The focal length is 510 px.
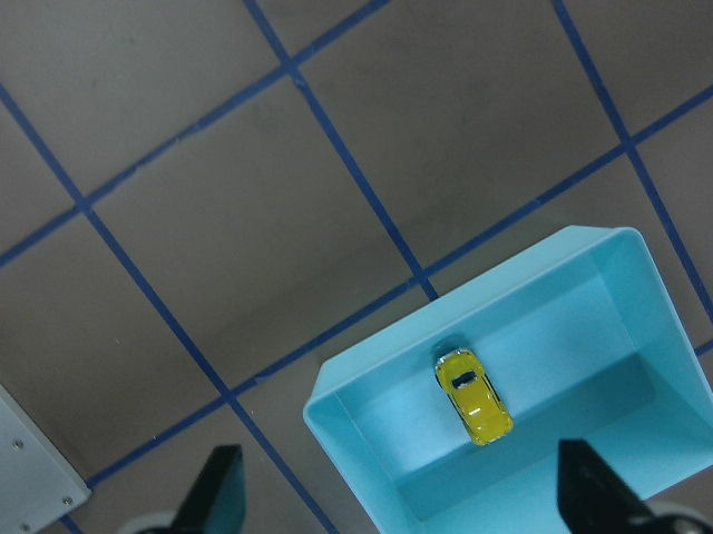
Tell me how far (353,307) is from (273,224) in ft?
0.387

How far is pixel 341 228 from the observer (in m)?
0.515

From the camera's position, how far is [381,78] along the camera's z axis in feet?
1.594

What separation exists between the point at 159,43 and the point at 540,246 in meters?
0.408

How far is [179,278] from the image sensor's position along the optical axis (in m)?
0.522

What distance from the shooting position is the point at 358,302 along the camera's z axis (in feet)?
1.743

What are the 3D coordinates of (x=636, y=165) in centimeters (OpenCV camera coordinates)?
(27.1, -9.8, 50.9)

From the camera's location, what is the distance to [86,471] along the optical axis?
56.4cm

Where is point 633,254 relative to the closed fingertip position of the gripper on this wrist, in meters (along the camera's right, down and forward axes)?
(0.221, -0.068, 0.282)

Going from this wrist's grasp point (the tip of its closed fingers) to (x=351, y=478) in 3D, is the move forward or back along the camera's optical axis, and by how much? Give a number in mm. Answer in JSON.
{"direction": "forward", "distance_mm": 309}

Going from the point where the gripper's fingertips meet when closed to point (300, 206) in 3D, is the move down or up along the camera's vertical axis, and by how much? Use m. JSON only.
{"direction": "up", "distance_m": 0.117}

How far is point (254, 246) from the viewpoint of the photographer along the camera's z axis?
0.517 m

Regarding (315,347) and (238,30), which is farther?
(315,347)

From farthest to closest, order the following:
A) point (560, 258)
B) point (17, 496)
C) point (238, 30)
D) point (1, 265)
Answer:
point (17, 496), point (1, 265), point (238, 30), point (560, 258)

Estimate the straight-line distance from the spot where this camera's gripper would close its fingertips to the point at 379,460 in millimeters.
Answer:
436

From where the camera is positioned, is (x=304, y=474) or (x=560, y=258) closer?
(x=560, y=258)

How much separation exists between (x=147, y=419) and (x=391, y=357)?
29.3cm

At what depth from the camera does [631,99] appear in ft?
1.626

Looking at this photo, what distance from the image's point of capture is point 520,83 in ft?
1.607

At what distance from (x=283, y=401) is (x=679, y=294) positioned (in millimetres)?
432

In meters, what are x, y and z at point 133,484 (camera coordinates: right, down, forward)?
(-0.254, 0.244, 0.567)

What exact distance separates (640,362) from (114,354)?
1.824 feet

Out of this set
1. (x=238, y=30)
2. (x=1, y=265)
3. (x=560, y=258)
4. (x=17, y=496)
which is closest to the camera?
(x=560, y=258)

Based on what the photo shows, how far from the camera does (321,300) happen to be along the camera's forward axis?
0.530m

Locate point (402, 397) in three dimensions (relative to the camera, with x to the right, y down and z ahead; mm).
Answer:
(42, 144, 553)

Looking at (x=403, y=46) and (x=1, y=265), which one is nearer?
(x=403, y=46)

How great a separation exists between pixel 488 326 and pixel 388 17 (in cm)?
31.9
